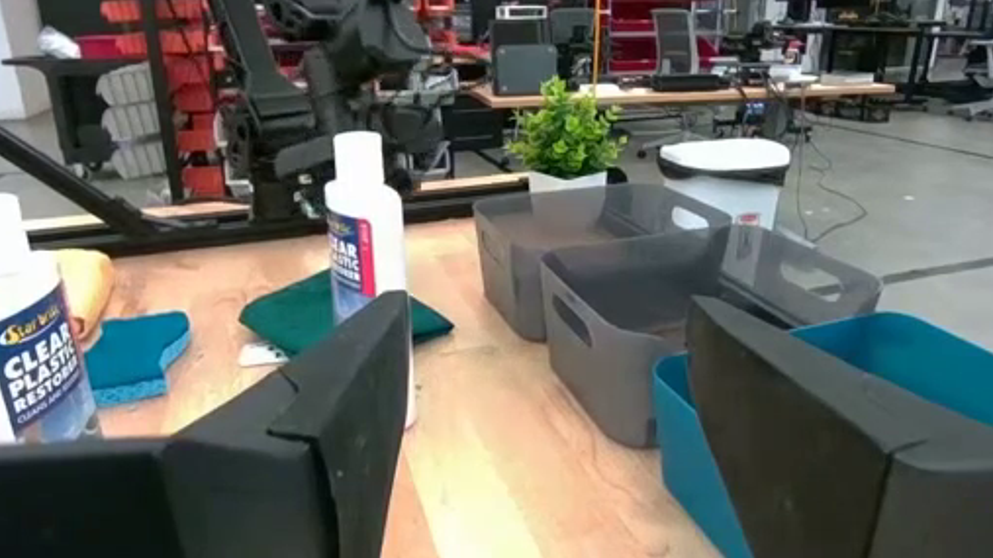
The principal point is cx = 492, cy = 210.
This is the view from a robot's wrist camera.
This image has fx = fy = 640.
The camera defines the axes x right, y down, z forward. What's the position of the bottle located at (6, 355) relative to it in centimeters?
-19.0, 5.6, 24.4

